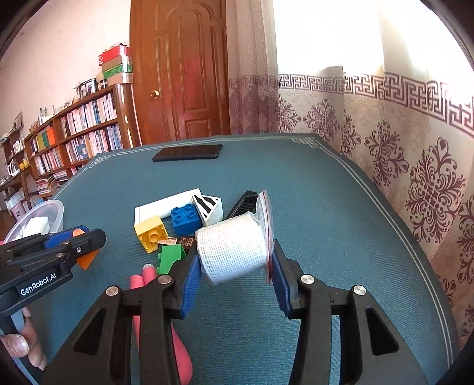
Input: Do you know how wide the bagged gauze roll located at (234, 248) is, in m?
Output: 0.047
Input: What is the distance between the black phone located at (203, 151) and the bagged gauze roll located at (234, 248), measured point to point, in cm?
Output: 34.5
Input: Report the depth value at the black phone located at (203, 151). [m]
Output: 0.411
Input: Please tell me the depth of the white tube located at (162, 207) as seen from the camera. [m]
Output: 0.228
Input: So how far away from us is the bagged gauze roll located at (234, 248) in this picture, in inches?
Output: 4.0
